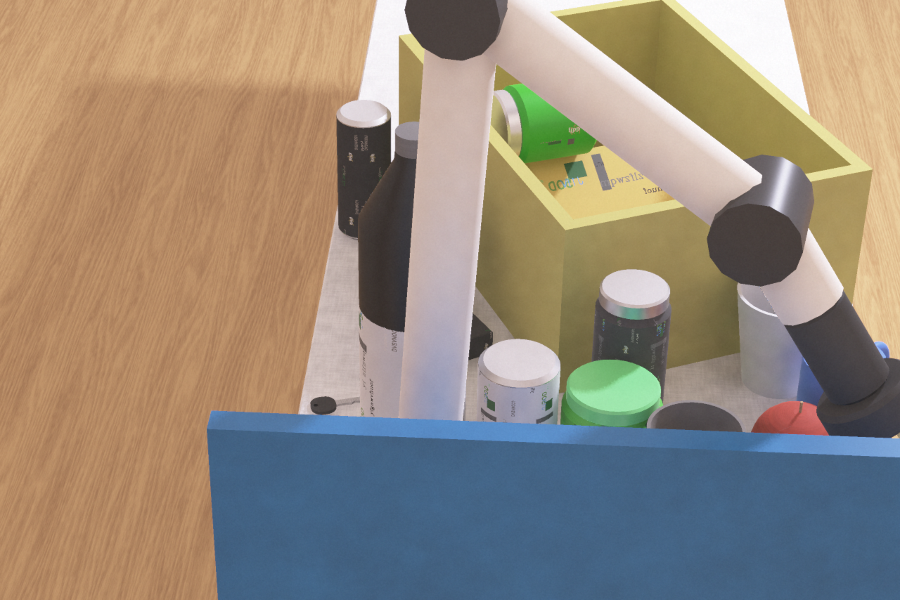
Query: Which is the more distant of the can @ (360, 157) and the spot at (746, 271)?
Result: The can @ (360, 157)
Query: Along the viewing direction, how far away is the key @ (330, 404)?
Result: 1.72 m
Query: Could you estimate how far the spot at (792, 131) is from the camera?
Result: 1.84 m
